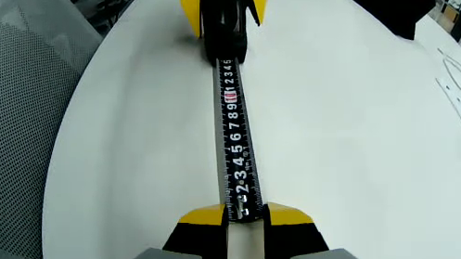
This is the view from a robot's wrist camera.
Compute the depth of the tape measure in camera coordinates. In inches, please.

5.0 inches.

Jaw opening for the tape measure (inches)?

0.9 inches.

